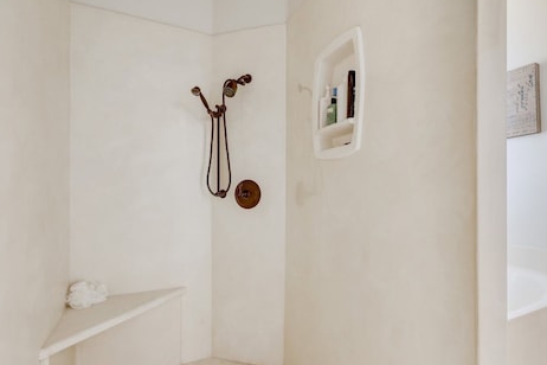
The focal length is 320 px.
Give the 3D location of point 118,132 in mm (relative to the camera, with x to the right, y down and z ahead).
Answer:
(-851, -274, 1942)

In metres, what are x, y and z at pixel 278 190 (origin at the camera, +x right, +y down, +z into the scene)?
(0.05, 0.05, 1.96)

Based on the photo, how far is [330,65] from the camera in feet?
5.06

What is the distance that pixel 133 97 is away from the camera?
78.1 inches

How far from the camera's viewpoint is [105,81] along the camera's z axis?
75.8 inches

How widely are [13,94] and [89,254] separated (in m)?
1.02

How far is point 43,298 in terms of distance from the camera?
132 cm

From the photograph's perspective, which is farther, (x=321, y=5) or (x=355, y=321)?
(x=321, y=5)

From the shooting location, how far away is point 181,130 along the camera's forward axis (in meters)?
2.09

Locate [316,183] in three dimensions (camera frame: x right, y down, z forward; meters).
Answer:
(0.23, 0.01, 1.59)

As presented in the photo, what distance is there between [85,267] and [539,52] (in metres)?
3.35

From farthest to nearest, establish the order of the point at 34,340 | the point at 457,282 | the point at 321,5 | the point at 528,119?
the point at 528,119, the point at 321,5, the point at 34,340, the point at 457,282

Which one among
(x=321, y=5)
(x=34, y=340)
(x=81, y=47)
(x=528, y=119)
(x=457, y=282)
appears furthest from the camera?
(x=528, y=119)

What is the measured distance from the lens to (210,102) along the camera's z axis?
216cm

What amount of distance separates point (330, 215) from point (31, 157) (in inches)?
45.9

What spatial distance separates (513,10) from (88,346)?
3786 millimetres

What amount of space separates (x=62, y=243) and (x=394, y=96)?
167 centimetres

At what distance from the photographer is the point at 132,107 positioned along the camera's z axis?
1.98m

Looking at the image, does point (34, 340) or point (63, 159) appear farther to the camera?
point (63, 159)

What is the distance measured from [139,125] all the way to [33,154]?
0.74 meters

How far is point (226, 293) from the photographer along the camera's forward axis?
206 cm

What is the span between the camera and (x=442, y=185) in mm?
885

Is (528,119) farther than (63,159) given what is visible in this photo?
Yes
